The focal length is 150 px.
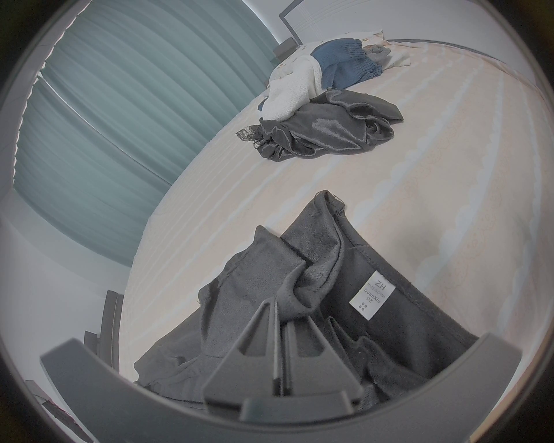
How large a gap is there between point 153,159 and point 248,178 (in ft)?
4.831

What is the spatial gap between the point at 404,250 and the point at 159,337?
0.449 meters

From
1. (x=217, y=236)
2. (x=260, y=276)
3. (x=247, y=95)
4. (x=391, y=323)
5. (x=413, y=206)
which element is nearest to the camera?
(x=391, y=323)

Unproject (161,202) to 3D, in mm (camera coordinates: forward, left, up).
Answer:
(1039, 949, 156)

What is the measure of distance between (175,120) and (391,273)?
162.3cm

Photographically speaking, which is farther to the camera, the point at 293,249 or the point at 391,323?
the point at 293,249

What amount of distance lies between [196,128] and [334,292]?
1.565 metres

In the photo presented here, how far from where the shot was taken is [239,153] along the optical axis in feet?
1.298

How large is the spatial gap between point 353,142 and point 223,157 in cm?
44.8

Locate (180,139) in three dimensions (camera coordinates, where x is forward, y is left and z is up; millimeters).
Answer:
(1120, 887, 757)

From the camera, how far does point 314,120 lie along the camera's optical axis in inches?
7.09

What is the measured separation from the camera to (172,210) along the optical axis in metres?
0.580

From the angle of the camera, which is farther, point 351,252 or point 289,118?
point 289,118

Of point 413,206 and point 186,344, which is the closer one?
point 413,206

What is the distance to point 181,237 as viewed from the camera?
360mm

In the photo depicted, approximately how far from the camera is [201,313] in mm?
154

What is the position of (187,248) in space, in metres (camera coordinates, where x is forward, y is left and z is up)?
(0.307, 0.203, -0.061)

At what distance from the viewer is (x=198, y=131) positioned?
45.13 inches

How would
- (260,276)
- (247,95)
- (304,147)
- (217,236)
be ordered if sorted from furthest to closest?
(247,95) > (217,236) > (304,147) > (260,276)

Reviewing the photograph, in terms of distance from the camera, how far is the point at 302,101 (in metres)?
0.218

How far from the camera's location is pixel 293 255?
0.135m

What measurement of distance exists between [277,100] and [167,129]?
1.389 metres

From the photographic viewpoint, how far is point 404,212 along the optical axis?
0.105 meters
